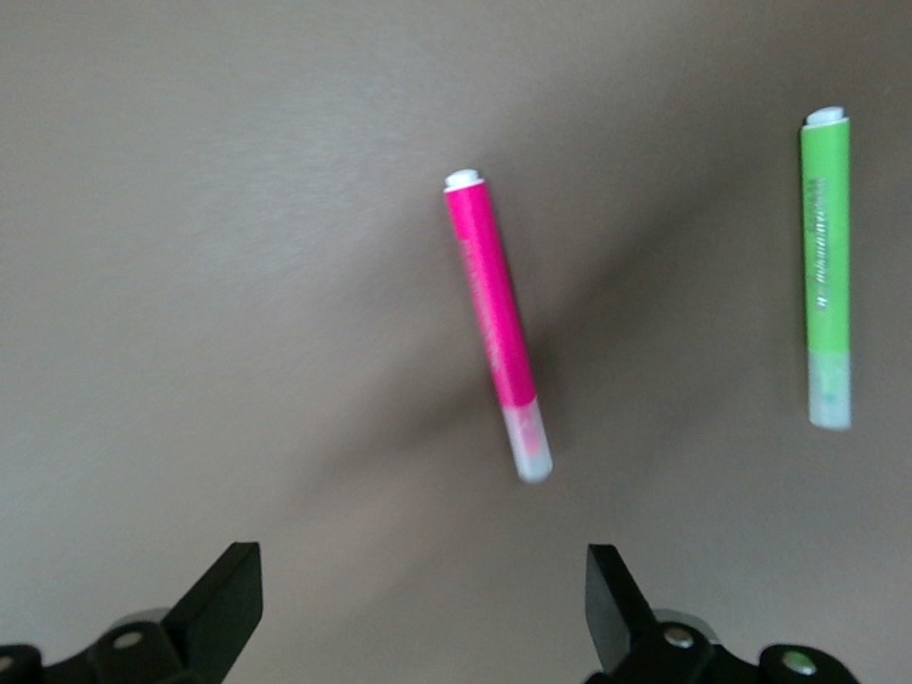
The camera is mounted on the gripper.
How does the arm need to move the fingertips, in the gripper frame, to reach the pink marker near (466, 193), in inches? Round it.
right 0 in / up 5 in / forward 2 in

